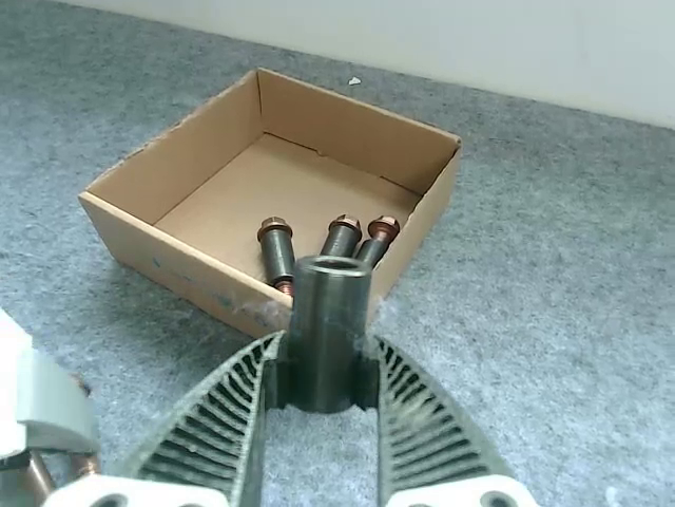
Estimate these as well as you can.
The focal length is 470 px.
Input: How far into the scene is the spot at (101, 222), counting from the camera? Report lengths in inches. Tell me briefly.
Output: The distance from the camera to the spot at (101, 222) is 10in.
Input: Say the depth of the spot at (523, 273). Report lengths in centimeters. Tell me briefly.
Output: In this image, the depth of the spot at (523, 273) is roughly 28cm.
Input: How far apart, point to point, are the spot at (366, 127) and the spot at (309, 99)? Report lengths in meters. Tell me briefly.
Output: The estimated distance from the spot at (309, 99) to the spot at (366, 127) is 0.04m.
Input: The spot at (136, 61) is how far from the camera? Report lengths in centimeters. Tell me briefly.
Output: Measured from the camera, the spot at (136, 61) is 43cm away.
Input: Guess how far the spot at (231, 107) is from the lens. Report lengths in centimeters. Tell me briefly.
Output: The range from the camera to the spot at (231, 107) is 32cm.
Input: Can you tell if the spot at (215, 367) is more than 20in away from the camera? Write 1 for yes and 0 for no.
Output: 0
